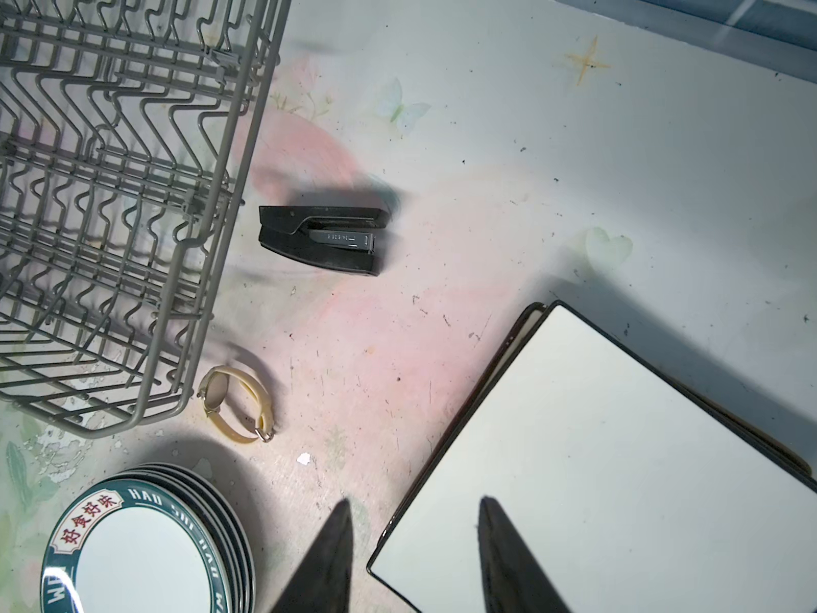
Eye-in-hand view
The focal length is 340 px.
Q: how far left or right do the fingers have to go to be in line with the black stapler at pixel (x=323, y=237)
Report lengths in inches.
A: 2.7 in left
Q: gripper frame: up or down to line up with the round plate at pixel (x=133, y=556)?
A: down
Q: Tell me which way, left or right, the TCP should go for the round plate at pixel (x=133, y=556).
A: left
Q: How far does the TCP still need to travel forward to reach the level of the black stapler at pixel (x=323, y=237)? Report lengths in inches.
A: 8.2 in
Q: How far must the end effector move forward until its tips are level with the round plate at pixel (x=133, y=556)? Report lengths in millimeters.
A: 115 mm
